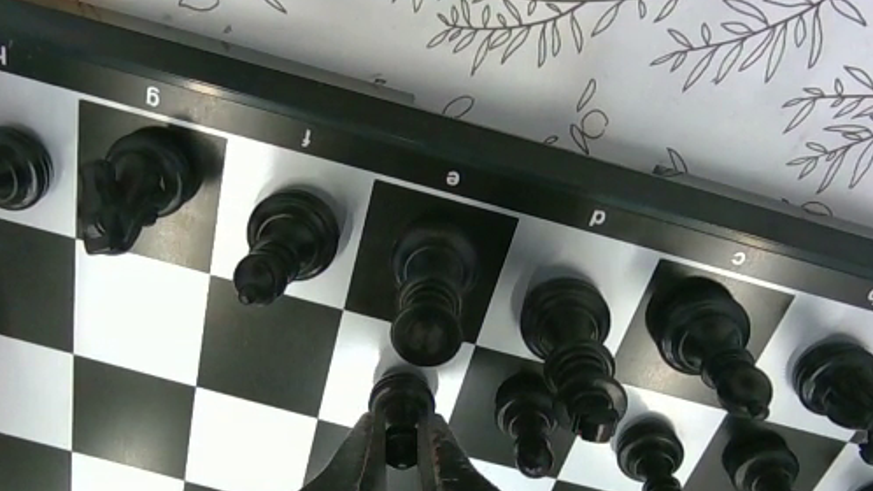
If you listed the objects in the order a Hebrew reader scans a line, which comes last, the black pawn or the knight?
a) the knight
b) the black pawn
a) the knight
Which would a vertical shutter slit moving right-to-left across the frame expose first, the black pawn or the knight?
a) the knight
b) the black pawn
b) the black pawn
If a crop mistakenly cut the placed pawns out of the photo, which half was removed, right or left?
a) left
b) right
b) right
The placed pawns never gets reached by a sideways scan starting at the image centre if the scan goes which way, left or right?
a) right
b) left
b) left
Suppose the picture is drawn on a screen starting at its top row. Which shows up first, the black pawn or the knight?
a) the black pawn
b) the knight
b) the knight
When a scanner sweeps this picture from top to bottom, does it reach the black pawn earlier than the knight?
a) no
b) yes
a) no
